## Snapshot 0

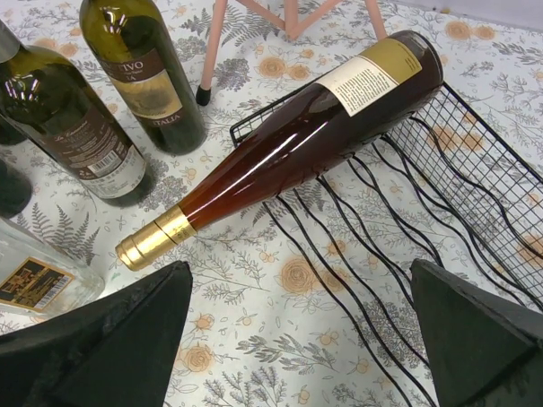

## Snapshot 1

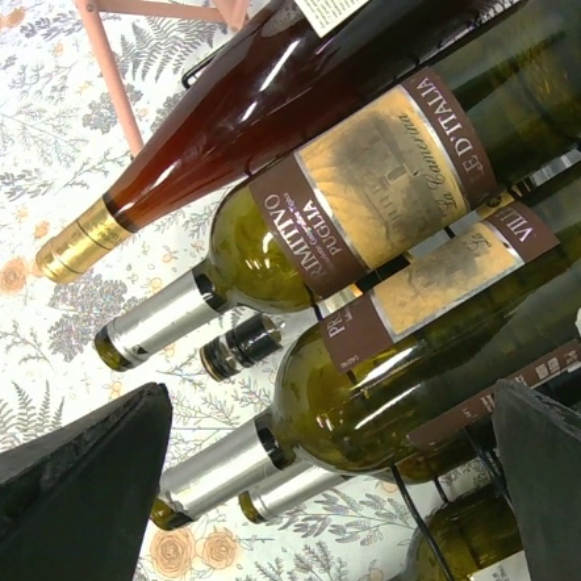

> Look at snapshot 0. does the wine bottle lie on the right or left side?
Left
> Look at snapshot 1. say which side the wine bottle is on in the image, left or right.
Right
